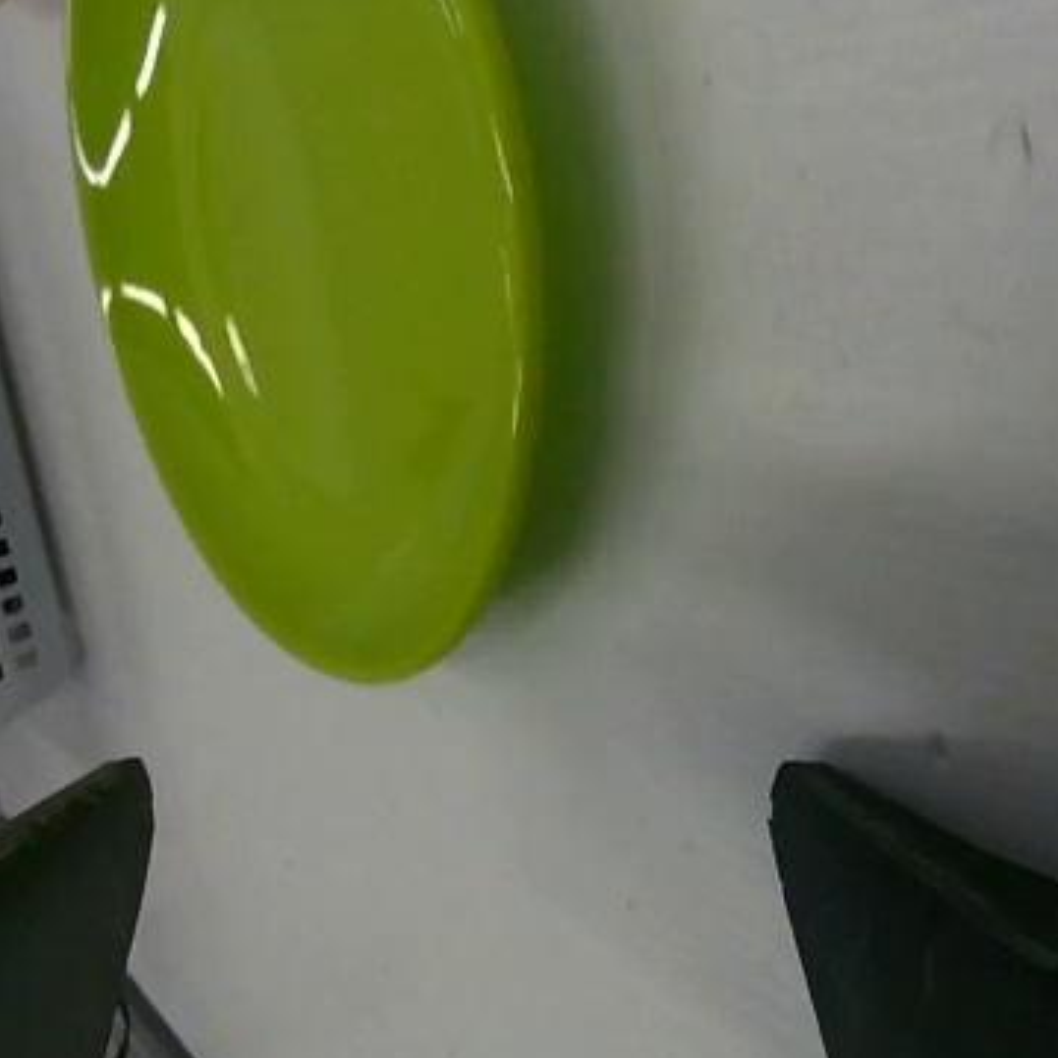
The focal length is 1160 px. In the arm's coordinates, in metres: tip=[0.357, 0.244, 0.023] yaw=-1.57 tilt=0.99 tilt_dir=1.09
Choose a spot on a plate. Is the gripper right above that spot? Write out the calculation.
Plate: at (305, 175)
Going straight down, the gripper lands at: (677, 703)
Error right in the image ≈ -0.088 m
Error up in the image ≈ 0.068 m
Image right, in the arm's axes = (cos(yaw), sin(yaw)) = (cos(-1.57), sin(-1.57)) = (0.001, -1.000)
Image up, in the arm's axes = (-sin(yaw), cos(yaw)) = (1.000, 0.001)
Move = error right * image right + error up * image up = -0.088 * (0.001, -1.000) + 0.068 * (1.000, 0.001) = (0.068, 0.088) m
Goal = tip + move = (0.357, 0.244) + (0.068, 0.088) = (0.425, 0.332) m
Distance to move = sqrt(0.068^2 + 0.088^2) = 0.111 m
Lined up (within 0.02 m)? 0.111 >= 0.02, so no
